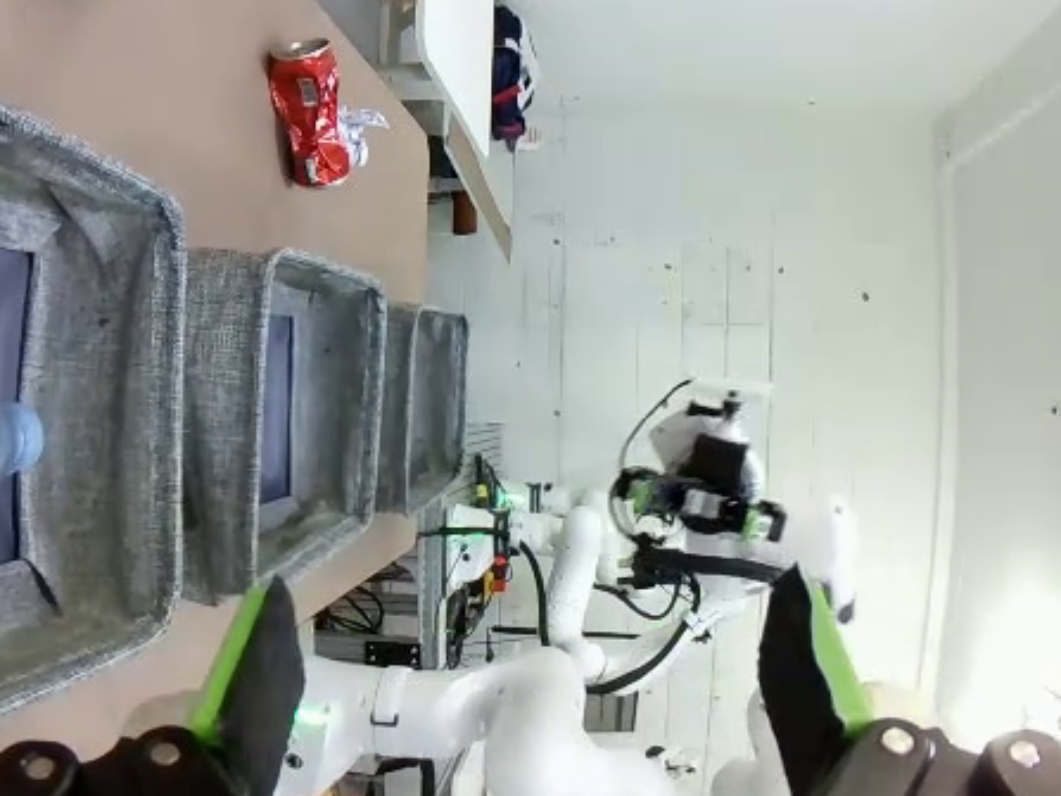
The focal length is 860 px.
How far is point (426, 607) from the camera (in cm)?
200.1
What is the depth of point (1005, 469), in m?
2.688
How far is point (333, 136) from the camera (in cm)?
72.7
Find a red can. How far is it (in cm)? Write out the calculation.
Pixel: (302, 70)
Opposite edges: (281, 118), (338, 110)
Size in pixels = √((338 − 281)² + (118 − 110)²) = 58 px
Real size ≈ 4.9 cm
Distance = focal length × real size / size in pixels = 860 × 4.9 / 58 = 72.7 cm
